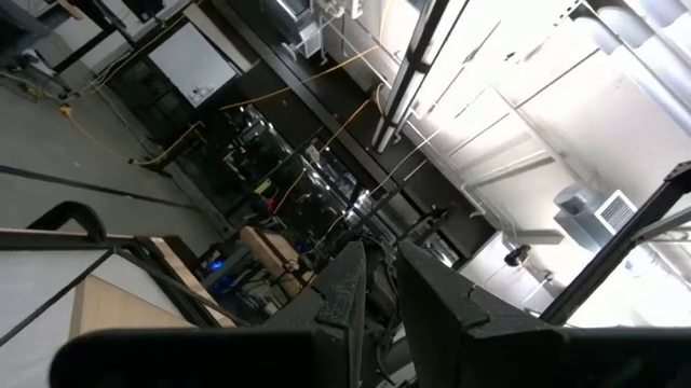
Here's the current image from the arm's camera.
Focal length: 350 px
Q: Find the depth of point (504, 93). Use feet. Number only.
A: 9.8
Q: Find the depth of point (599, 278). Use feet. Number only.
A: 2.5
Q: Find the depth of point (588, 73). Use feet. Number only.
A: 7.4
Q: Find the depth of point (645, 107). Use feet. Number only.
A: 6.9
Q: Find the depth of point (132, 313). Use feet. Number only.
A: 1.1
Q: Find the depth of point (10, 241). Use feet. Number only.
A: 1.5
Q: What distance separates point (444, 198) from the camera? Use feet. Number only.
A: 15.4
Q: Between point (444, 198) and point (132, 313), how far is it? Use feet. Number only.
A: 15.1
